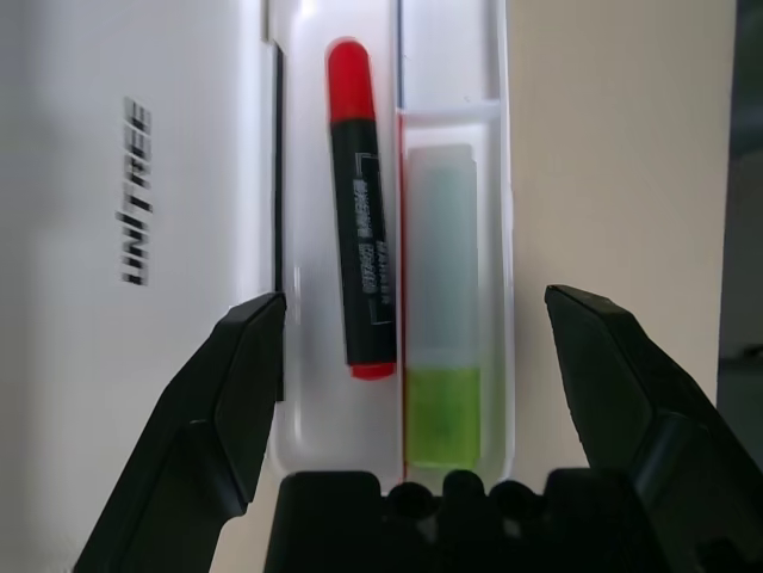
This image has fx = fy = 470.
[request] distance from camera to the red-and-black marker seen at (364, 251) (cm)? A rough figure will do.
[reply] 16
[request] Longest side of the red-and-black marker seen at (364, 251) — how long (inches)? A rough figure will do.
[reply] 5
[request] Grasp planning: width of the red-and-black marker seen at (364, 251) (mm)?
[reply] 16
